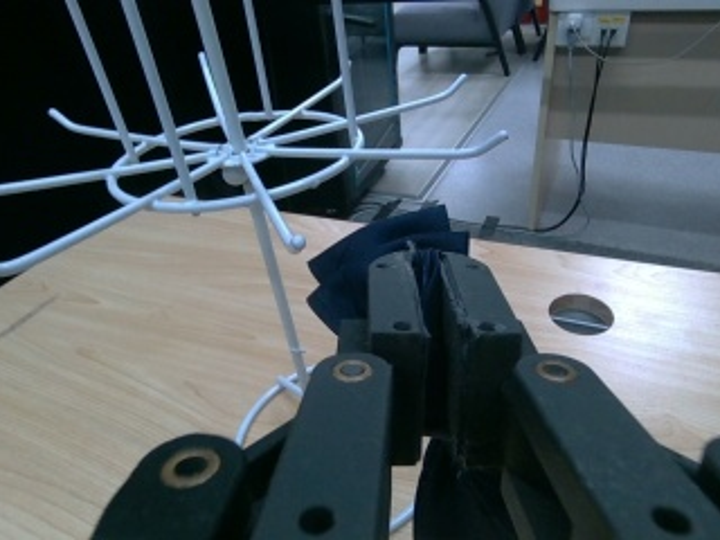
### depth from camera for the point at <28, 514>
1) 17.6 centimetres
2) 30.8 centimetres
2) 30.8 centimetres

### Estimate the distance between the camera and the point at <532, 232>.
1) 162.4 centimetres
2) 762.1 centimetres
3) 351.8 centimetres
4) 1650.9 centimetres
1) 162.4 centimetres

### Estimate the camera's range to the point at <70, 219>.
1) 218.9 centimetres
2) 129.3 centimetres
2) 129.3 centimetres

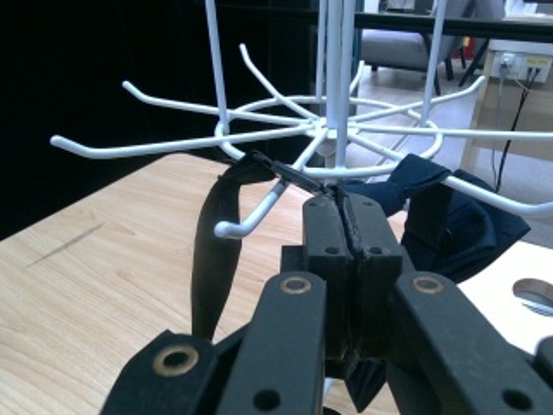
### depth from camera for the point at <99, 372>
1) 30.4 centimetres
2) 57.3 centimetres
1) 30.4 centimetres

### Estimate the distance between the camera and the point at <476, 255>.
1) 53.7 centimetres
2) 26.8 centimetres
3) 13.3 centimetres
3) 13.3 centimetres

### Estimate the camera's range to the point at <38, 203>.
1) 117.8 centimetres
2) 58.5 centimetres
1) 117.8 centimetres

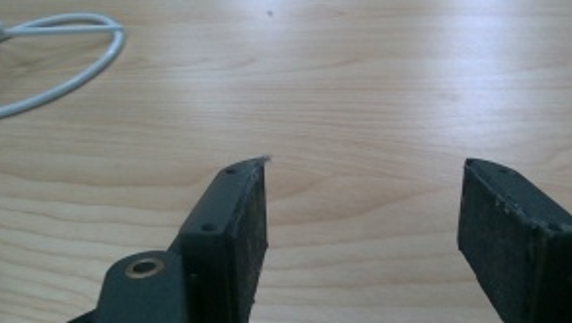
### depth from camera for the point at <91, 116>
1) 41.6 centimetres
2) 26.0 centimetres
2) 26.0 centimetres

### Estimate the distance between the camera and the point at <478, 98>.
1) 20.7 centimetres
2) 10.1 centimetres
1) 20.7 centimetres

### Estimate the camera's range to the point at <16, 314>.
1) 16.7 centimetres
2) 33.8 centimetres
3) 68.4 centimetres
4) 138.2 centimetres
1) 16.7 centimetres

